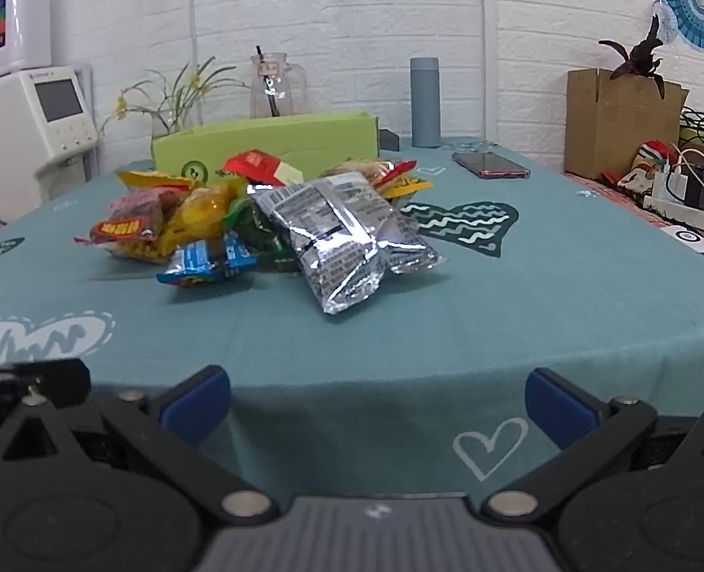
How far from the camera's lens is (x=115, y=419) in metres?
0.077

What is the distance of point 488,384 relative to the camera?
220 millimetres

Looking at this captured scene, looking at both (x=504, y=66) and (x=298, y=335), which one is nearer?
(x=298, y=335)

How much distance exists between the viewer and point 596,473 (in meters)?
0.062

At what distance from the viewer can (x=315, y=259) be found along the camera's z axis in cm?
28.8

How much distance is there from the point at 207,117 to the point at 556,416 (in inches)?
41.52

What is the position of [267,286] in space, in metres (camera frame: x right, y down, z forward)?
(-0.061, 0.000, 0.326)

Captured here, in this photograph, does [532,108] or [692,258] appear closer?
[692,258]

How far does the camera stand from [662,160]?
761mm

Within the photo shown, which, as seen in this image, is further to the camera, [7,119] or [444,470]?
[7,119]

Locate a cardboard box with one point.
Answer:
[612, 123]

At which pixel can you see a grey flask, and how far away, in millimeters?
(424, 101), 845 millimeters

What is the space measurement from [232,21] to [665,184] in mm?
984

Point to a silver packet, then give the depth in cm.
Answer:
(344,232), 29.3 cm

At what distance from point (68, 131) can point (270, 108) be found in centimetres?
48.2

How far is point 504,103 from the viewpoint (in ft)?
3.203

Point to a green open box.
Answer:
(270,141)

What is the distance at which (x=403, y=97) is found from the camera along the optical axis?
97.5cm

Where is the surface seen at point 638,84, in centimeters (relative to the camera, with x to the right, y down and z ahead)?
(62.9, -44.1, 78.7)

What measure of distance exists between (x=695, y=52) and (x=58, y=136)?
1653mm

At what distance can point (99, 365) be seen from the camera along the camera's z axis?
239mm

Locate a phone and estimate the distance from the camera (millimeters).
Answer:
(490, 163), 640 millimeters
